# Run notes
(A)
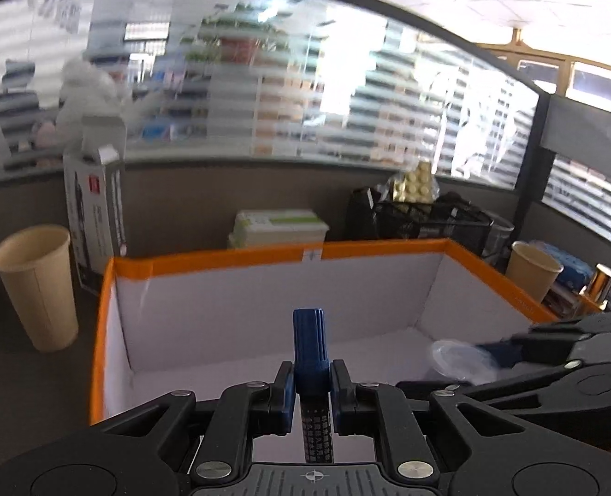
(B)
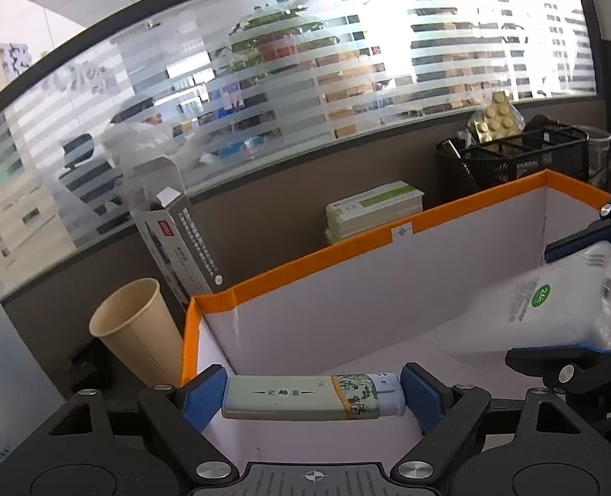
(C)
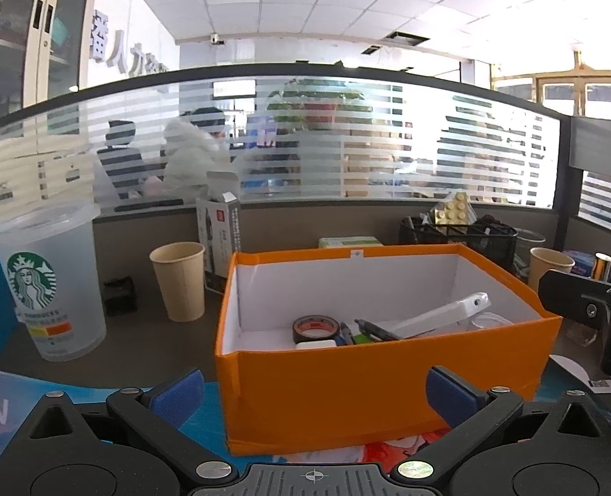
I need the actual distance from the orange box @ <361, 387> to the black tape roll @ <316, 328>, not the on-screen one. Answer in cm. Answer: Roughly 19.0 centimeters.
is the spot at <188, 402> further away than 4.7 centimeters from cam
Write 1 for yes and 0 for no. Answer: 1
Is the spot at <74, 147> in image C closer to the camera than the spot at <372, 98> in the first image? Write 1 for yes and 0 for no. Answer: 0
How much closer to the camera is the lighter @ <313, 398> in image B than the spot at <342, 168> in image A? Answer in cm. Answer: 28.2 centimeters.
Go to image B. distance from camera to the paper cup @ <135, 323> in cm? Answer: Roughly 24.2 centimeters.
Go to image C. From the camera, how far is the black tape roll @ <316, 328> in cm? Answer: Roughly 40.7 centimeters.
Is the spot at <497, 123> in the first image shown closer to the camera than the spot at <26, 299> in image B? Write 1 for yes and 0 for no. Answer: 0
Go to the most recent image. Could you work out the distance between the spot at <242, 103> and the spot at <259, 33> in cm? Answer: Roughly 467.1 centimeters.
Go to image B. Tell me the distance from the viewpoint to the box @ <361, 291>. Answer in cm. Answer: Roughly 22.7 centimeters.
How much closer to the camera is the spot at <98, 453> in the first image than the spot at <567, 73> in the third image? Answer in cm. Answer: 300.9 centimeters.
